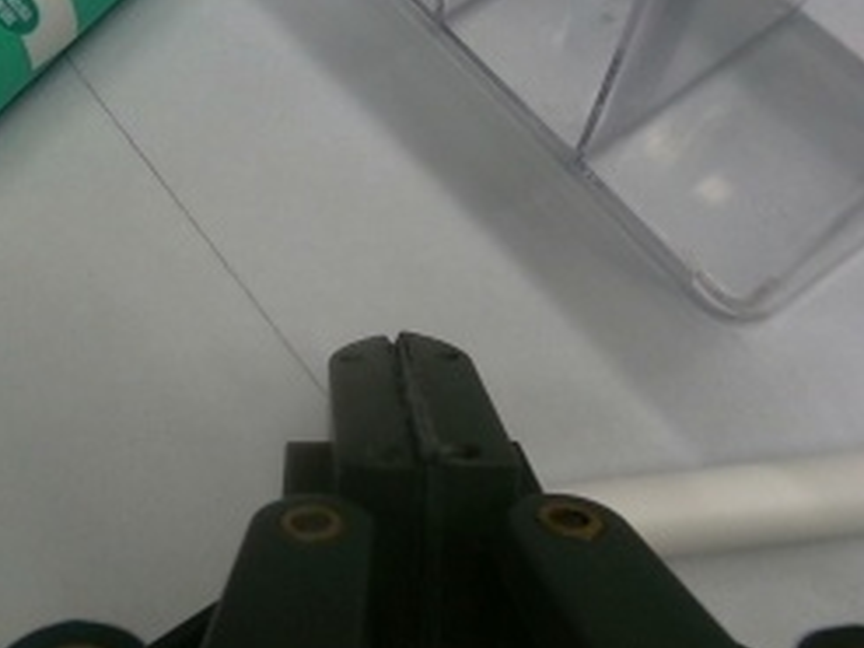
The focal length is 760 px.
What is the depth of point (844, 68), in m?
0.146
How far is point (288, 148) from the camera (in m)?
0.150
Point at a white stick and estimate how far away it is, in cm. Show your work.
Location: (848, 485)
Endpoints: (813, 461), (822, 538)
Span in the image = √((822 - 813)² + (538 - 461)²) = 78 px
Actual span ≈ 1.2 cm
Depth = focal length × actual span / span in the image = 760 × 1.2 / 78 = 11.7 cm
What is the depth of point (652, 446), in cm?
12.7
